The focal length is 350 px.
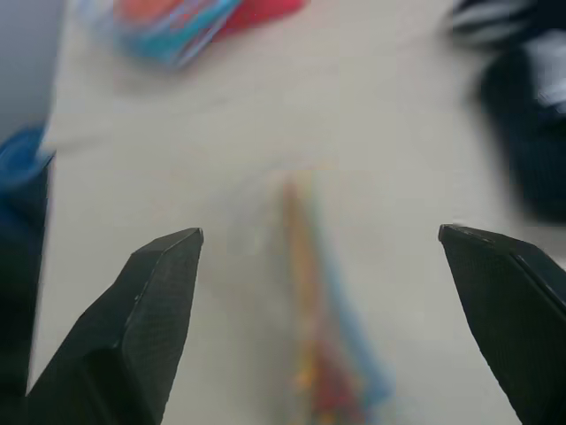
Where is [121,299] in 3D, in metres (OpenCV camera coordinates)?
(-0.029, 0.016, 0.063)

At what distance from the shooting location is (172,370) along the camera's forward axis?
0.243ft

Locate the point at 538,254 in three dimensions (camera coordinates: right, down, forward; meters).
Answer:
(0.053, 0.008, 0.071)

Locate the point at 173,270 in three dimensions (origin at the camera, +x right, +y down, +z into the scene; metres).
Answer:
(-0.024, 0.013, 0.078)

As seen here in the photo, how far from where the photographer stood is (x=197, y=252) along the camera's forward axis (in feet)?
0.321

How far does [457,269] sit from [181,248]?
72 mm

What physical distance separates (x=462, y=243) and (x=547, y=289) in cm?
2.8

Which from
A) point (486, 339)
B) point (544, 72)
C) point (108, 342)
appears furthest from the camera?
point (544, 72)

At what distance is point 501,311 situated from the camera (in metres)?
0.073

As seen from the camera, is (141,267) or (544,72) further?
(544,72)

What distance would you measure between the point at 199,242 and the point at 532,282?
3.12 inches

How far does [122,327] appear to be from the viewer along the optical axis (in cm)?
5.7

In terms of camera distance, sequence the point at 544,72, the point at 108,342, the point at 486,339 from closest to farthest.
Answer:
the point at 108,342
the point at 486,339
the point at 544,72

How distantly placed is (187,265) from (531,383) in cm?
7.7

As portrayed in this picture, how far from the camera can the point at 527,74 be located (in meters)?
0.272

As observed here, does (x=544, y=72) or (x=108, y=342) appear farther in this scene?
(x=544, y=72)

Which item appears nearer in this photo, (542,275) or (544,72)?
(542,275)

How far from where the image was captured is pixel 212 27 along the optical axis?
0.364m

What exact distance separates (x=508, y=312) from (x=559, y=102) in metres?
0.254

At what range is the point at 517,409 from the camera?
68 millimetres

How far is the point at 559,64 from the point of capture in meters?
0.258

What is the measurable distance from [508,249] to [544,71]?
0.270m

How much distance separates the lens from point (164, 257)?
0.243 feet
